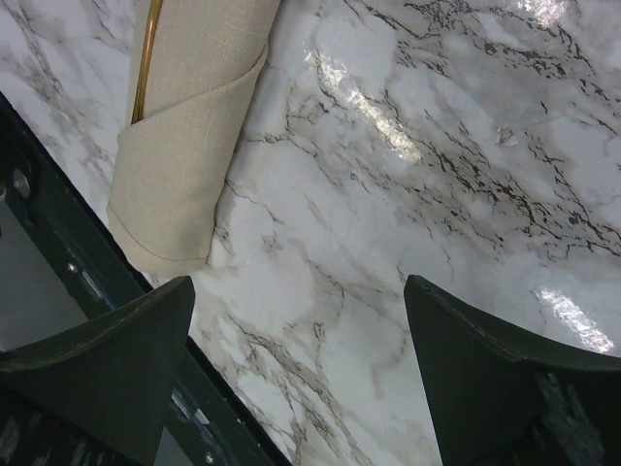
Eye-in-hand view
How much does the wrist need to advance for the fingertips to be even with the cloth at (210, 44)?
The cloth is 0.104 m ahead.
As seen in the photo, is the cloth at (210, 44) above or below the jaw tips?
The cloth at (210, 44) appears above the jaw tips in the photo.
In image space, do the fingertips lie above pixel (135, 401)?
Yes.
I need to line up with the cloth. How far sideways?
0.042 m to the left or so.
